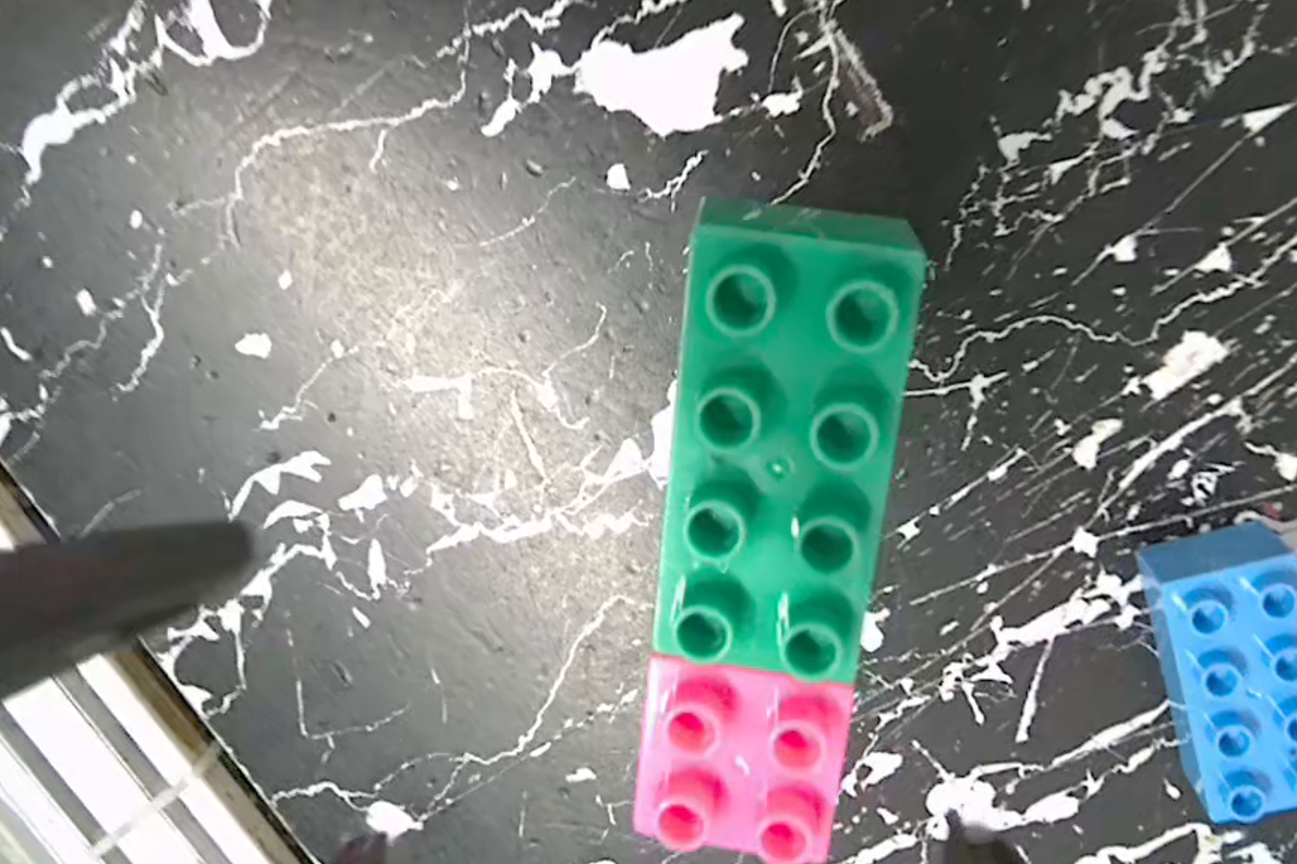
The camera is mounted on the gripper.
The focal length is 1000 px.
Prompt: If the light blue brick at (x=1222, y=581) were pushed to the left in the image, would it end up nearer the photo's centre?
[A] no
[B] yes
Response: B

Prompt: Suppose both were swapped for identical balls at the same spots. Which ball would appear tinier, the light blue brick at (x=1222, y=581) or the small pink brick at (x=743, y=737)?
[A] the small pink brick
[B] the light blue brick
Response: B

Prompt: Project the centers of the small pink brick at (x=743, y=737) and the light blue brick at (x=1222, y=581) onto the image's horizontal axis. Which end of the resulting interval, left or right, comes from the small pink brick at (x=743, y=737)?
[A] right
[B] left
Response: B

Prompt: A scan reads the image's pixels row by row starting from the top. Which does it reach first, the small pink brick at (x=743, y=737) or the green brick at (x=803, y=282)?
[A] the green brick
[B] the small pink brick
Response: A

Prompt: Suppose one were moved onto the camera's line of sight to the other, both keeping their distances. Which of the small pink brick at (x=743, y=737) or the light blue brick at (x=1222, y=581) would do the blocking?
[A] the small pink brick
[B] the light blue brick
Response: A

